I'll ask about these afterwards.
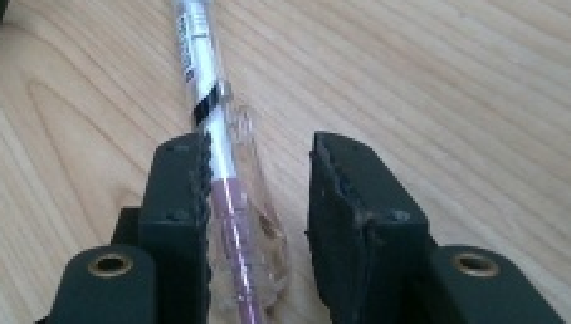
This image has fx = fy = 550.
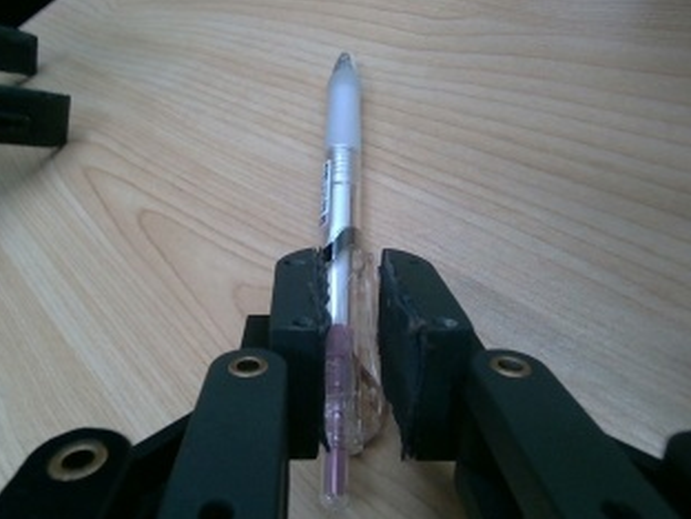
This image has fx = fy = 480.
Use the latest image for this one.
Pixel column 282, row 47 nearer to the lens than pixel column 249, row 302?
no
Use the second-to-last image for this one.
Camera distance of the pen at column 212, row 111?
Roughly 0.13 metres.
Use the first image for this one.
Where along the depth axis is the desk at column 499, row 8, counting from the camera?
Approximately 0.15 metres.
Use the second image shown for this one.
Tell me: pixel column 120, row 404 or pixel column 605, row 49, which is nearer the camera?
Closer: pixel column 120, row 404
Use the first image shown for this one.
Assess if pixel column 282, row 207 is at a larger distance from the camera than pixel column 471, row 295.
yes
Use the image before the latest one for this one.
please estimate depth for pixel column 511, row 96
It's 0.14 metres away.
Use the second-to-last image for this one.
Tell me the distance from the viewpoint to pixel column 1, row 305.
0.12 metres.
